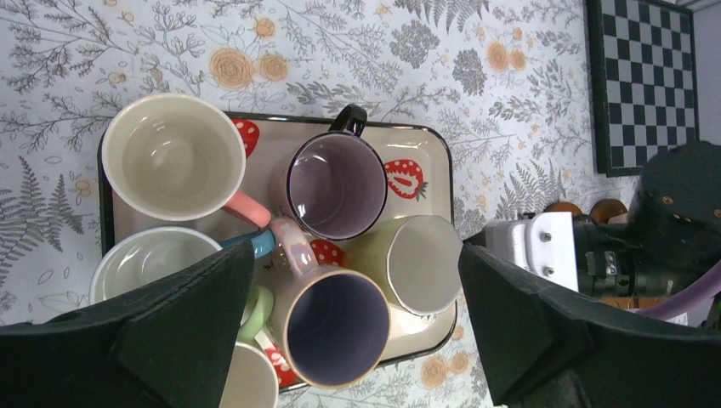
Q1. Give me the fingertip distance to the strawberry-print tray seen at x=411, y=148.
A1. 0.304 metres.

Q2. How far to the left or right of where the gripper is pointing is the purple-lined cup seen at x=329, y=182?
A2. 0.032 metres left.

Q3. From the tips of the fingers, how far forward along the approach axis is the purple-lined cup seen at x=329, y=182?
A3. 0.182 metres.

